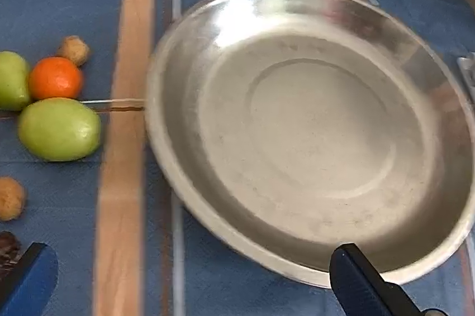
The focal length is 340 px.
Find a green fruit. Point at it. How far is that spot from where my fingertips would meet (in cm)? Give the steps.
Where the fingertips would meet: pixel (194, 245), depth ≈ 12.9 cm
Green fruit: pixel (57, 128), depth ≈ 18.6 cm
Forward = object depth - fingertip depth = 18.6 - 12.9 = 5.7 cm
Right of the fingertips ≈ -7.8 cm
Down from the fingertips ≈ -4.9 cm
Distance = √(forward² + right² + down²) = √(5.7² + (-7.8)² + (-4.9)²) = 10.8 cm
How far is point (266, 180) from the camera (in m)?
0.20
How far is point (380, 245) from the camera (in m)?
0.17
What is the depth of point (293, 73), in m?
0.24
